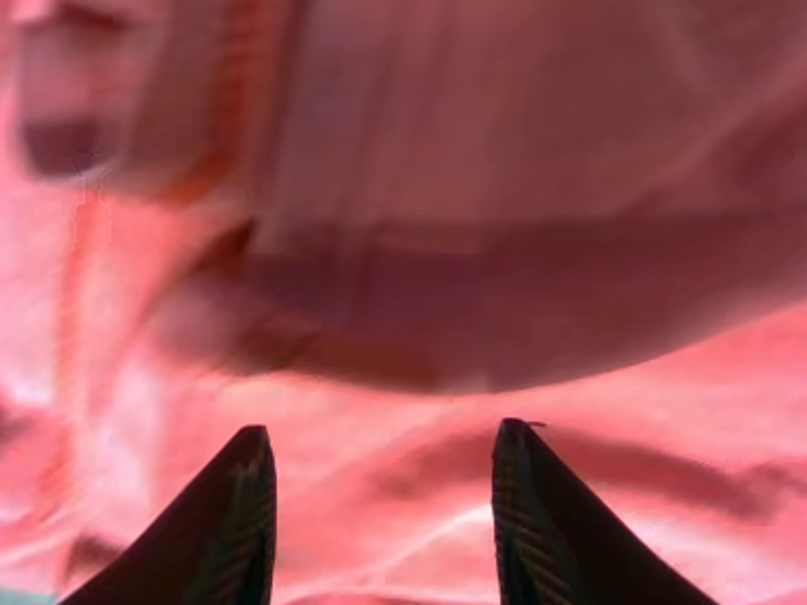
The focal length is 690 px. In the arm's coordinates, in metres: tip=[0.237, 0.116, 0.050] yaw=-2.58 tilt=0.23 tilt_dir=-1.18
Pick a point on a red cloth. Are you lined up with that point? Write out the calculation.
Red cloth: at (629, 139)
Going straight down, the gripper lands at: (372, 380)
Error right in the image ~ 0.044 m
Error up in the image ~ 0.044 m
Image right, in the arm's axes = (cos(yaw), sin(yaw)) = (cos(-2.58), sin(-2.58)) = (-0.846, -0.533)
Image up, in the arm's axes = (-sin(yaw), cos(yaw)) = (0.533, -0.846)
Move = error right * image right + error up * image up = 0.044 * (-0.846, -0.533) + 0.044 * (0.533, -0.846) = (-0.014, -0.061) m
Goal = tip + move = (0.237, 0.116) + (-0.014, -0.061) = (0.223, 0.055) m
Length of the move = sqrt((-0.014)**2 + (-0.061)**2) = 0.063 m
Lined up (within 0.02 m)? 0.063 >= 0.02, so no
